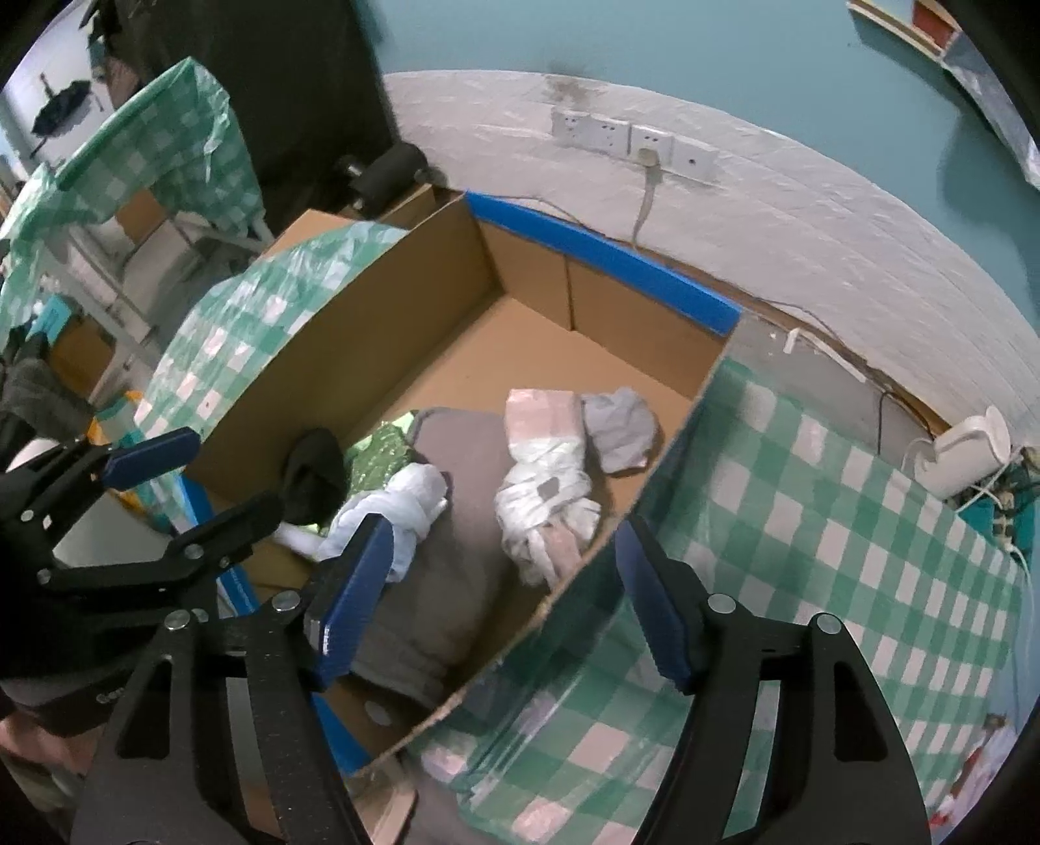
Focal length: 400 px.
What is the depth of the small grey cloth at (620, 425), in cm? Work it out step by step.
Real span: about 5.1 cm
Edge pixels: (614, 392), (629, 469)
Span in pixels = sqrt((629 - 614)^2 + (469 - 392)^2) = 78 px
Depth = focal length * real span / span in pixels = 400 * 5.1 / 78 = 26.2 cm
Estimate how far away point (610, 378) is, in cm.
30.6
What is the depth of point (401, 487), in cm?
23.2
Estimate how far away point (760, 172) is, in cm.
49.8
